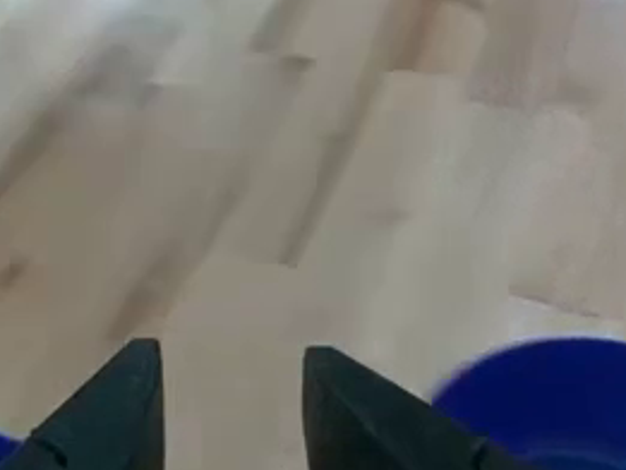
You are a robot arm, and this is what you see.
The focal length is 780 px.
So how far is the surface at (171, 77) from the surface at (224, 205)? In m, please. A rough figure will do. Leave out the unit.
0.12
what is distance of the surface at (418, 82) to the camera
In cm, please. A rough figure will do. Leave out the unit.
45
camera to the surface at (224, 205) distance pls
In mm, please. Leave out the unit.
384
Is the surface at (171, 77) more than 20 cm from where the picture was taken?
yes
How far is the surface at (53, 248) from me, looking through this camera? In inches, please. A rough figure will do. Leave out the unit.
14
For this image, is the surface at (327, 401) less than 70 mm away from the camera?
no
